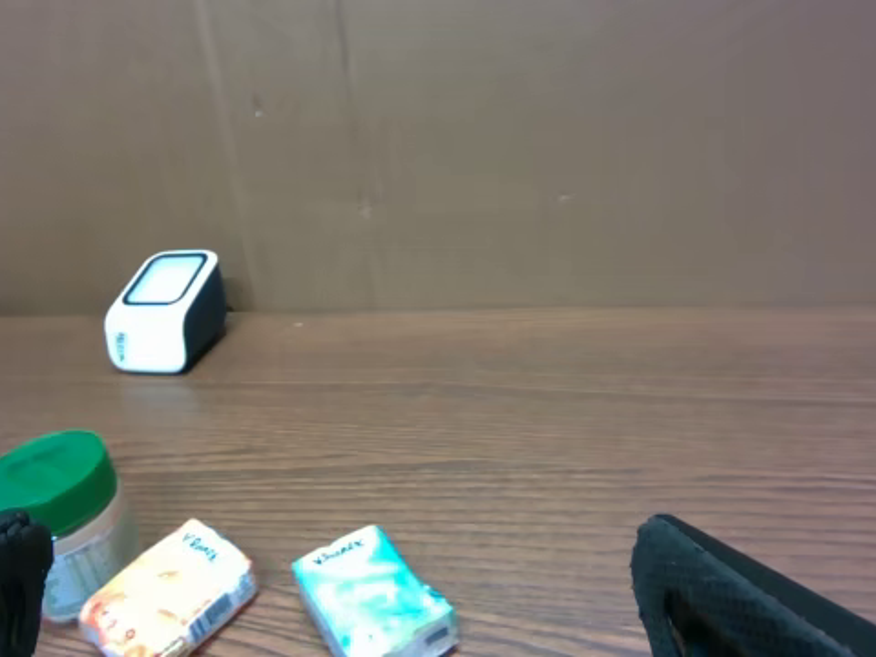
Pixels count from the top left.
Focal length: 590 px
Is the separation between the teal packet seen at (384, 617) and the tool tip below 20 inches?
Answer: yes
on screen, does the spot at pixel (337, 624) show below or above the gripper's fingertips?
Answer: below
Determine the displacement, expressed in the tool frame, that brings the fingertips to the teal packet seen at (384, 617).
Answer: right 0.5 inches, down 6.3 inches, forward 4.6 inches
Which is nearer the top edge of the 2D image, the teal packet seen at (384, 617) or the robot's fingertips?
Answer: the robot's fingertips
